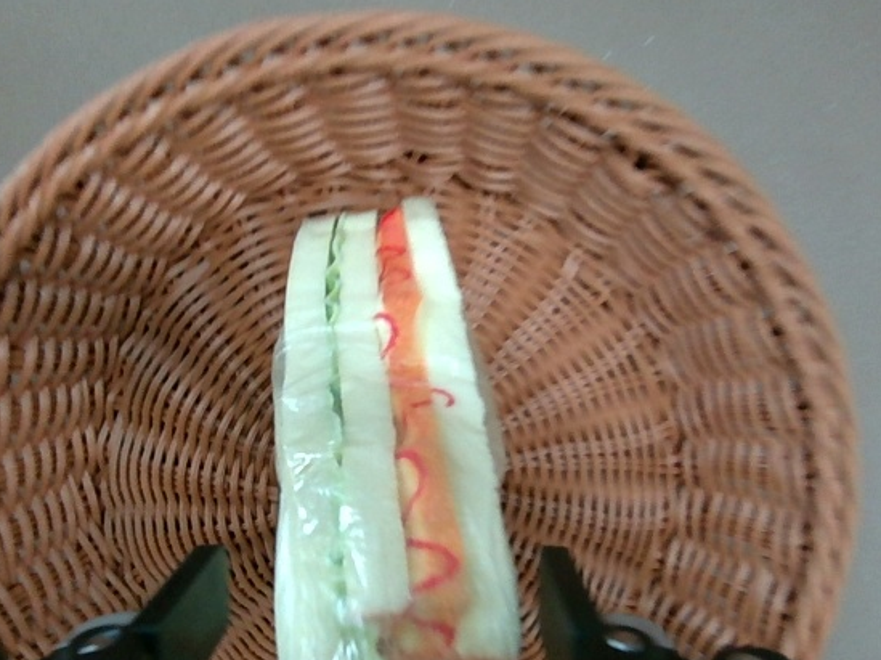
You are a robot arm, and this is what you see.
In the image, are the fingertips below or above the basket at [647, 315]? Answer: Below
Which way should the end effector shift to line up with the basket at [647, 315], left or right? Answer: Right
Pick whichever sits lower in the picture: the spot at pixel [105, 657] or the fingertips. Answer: The spot at pixel [105, 657]
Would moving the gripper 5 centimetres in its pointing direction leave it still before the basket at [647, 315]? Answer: Yes
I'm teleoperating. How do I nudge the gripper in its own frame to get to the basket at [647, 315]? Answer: Right by 9.0 centimetres, up by 5.9 centimetres and forward by 7.0 centimetres
